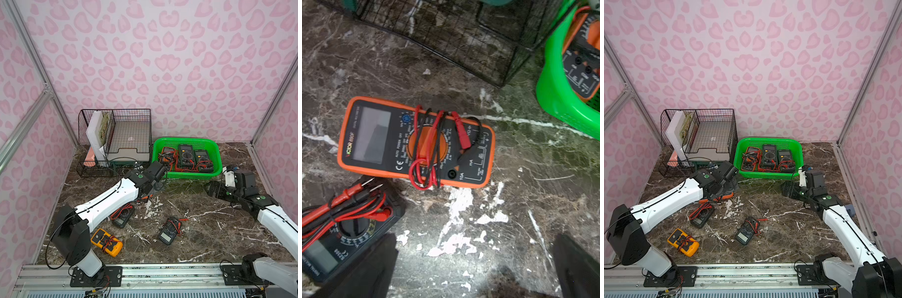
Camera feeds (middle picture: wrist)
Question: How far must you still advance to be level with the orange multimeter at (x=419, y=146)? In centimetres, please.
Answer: roughly 10.5 centimetres

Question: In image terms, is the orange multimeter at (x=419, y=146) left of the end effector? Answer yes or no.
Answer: yes

